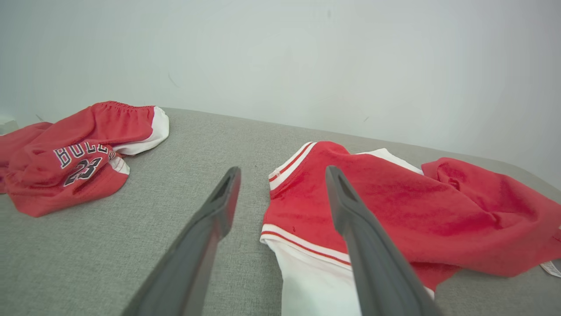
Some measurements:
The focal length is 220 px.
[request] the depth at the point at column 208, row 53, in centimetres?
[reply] approx. 55.1 centimetres
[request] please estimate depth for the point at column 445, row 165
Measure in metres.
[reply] approx. 0.285 metres
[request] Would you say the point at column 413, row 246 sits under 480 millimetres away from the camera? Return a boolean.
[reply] true
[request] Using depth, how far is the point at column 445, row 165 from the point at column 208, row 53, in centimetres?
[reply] approx. 55.9 centimetres
